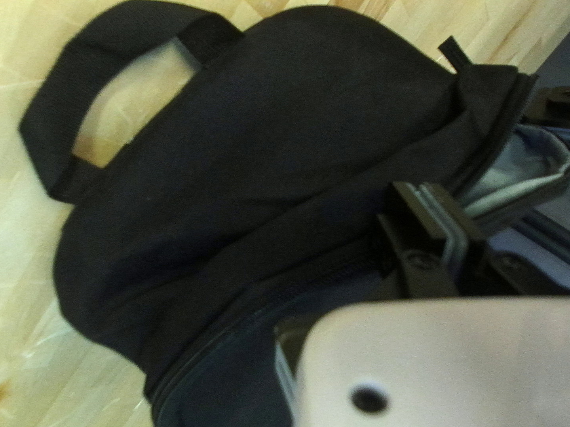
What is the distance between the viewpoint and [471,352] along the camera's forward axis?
0.079 m

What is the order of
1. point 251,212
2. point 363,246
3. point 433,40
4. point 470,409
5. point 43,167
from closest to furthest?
point 470,409 < point 363,246 < point 251,212 < point 43,167 < point 433,40

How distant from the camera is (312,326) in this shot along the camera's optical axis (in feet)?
0.327

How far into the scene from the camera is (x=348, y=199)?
0.155 meters

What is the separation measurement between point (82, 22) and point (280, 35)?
0.087 metres

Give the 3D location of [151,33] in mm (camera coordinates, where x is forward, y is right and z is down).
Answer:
(183, -61, -82)

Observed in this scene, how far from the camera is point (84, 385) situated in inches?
13.24

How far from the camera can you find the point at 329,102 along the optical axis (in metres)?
0.181

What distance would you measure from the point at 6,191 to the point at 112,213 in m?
0.063

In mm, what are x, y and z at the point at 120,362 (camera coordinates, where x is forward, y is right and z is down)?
(352, -143, 130)

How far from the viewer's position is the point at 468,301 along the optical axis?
9.5 cm

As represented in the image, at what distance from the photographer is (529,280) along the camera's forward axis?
0.418 ft

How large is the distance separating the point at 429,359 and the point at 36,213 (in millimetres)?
204

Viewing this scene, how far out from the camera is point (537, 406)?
0.067m

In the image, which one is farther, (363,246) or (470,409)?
(363,246)

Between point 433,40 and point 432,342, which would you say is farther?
point 433,40

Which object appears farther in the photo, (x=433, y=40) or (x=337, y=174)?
(x=433, y=40)

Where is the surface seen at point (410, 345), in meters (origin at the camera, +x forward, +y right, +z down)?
(0.082, 0.024, 0.025)

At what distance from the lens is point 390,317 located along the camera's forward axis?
90 mm

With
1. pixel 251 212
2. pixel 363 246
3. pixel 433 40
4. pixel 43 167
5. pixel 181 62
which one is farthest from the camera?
pixel 433 40

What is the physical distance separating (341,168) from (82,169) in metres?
0.126

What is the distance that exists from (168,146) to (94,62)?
0.050 meters

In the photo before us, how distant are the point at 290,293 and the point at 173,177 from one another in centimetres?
7.4
